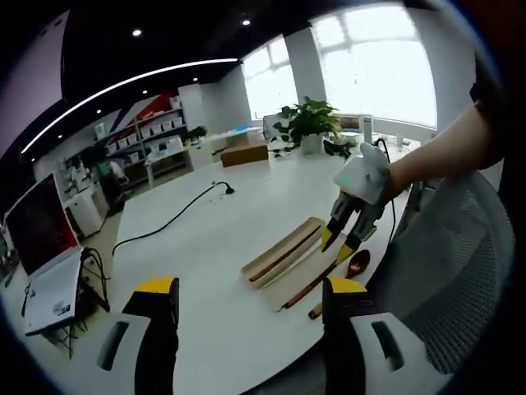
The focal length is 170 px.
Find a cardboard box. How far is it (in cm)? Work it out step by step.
Pixel: (252, 152)
Edges: (221, 158), (267, 150)
Apparent size = sqrt((267 - 221)^2 + (158 - 150)^2) = 47 px
Actual size: about 29.9 cm
Depth = focal length * actual size / apparent size = 170 * 29.9 / 47 = 108.1 cm
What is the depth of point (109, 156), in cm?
400.3
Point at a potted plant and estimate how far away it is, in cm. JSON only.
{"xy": [311, 119], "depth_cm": 94.8}
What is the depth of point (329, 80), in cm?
220.0
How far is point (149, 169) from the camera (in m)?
3.00
